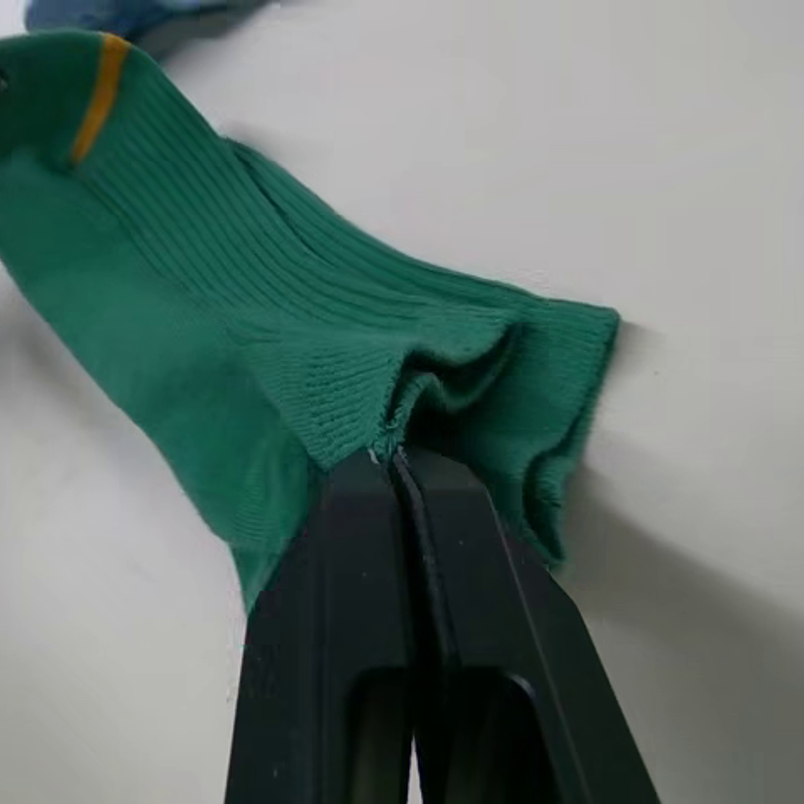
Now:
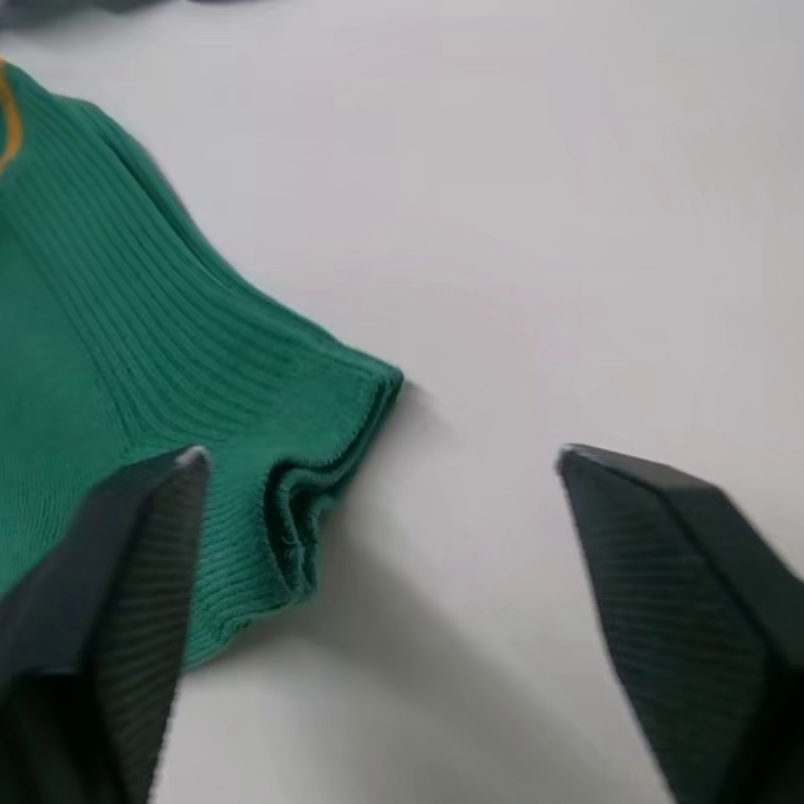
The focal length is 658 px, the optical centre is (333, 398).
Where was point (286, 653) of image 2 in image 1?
hidden
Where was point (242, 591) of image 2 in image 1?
hidden
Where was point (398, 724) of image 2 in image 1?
[688, 694]
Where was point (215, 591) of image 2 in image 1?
hidden
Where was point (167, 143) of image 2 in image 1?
[302, 151]
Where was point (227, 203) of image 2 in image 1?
[376, 195]
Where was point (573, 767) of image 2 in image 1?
out of view
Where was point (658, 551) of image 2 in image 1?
on the gripper
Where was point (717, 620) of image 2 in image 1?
on the gripper
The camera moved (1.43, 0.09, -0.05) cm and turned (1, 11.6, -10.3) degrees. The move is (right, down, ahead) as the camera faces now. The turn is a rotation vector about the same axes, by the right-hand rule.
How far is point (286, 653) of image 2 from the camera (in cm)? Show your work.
In image 1: hidden, so can't triangulate
Depth ≈ 12.0 cm
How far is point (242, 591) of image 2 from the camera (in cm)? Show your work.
In image 1: hidden, so can't triangulate
Depth ≈ 12.4 cm
